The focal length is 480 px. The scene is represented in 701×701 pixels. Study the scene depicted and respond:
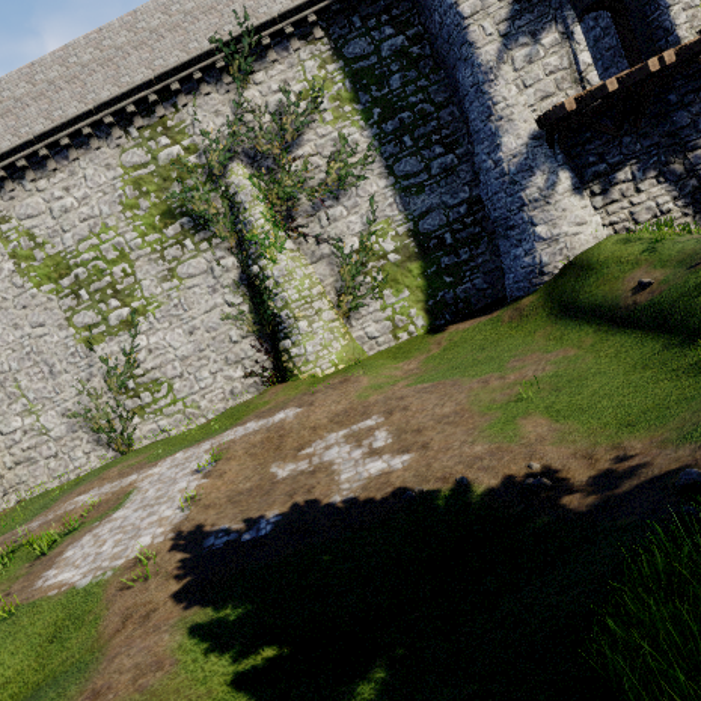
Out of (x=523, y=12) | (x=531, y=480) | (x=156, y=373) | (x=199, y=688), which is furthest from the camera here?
(x=156, y=373)

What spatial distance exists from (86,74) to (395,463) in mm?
18972

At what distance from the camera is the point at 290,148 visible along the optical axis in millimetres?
19328

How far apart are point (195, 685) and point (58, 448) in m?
18.3

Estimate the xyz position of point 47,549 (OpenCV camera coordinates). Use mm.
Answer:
(-8456, 5521, 13344)

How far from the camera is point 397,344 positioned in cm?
2080

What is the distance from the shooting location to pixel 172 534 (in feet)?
35.9

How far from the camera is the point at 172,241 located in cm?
1979

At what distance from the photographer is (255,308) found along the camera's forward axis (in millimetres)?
20342

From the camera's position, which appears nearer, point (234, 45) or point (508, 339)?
point (508, 339)

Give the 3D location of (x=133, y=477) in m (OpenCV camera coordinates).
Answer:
(-7.52, 4.35, 16.57)

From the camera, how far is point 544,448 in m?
9.04

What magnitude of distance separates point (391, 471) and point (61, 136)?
60.9ft

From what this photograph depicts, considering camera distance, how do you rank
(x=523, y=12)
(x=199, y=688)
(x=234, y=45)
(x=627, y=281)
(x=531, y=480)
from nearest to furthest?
(x=199, y=688) < (x=531, y=480) < (x=627, y=281) < (x=523, y=12) < (x=234, y=45)

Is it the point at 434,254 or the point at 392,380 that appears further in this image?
the point at 434,254

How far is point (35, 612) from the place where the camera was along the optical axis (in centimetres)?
988

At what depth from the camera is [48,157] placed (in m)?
18.9

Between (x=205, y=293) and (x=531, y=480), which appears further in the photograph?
(x=205, y=293)

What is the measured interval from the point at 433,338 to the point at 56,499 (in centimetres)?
1548

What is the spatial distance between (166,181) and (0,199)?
697cm

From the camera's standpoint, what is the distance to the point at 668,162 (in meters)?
17.2

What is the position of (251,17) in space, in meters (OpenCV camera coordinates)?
(-3.86, -12.89, 17.99)

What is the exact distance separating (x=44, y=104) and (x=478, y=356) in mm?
19222
